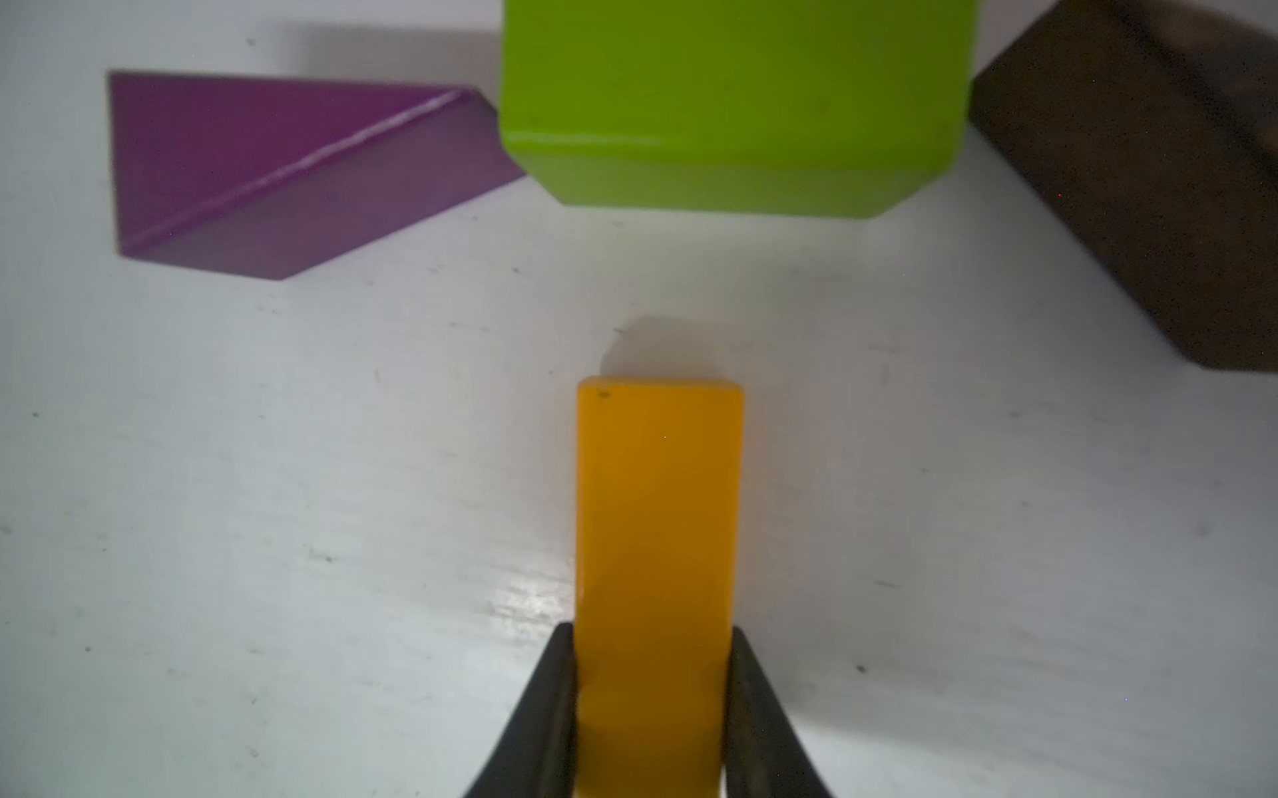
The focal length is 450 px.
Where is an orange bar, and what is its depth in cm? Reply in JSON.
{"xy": [659, 433], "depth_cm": 7.5}
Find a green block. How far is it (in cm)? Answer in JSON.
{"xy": [761, 106], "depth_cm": 5.8}
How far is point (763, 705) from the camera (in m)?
0.072
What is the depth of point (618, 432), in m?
0.076
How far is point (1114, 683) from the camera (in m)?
0.089
